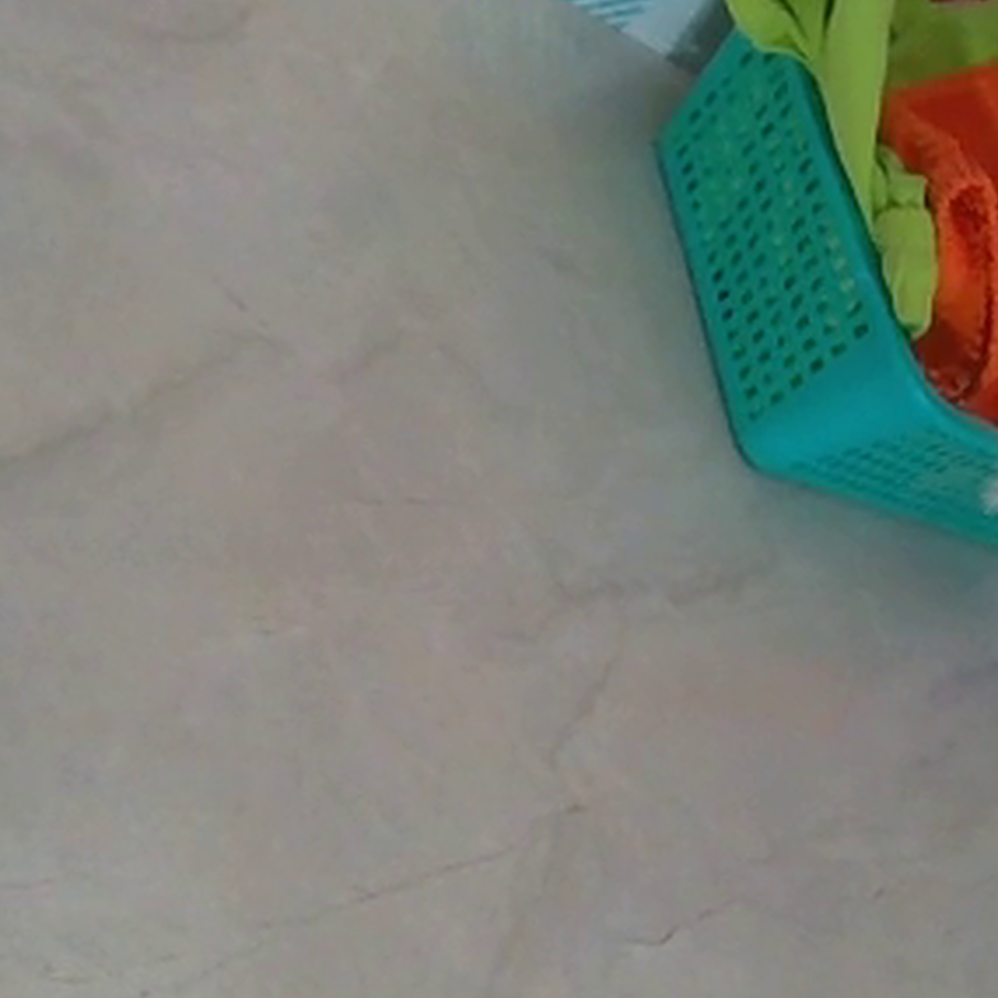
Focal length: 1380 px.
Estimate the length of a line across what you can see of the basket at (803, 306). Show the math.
True span: about 24.6 cm
Edges: (674, 108), (945, 530)
Apparent span = sqrt((945 - 674)^2 + (530 - 108)^2) = 502 px
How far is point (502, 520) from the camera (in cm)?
49.3
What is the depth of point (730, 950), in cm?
47.9
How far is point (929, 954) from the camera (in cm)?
56.5
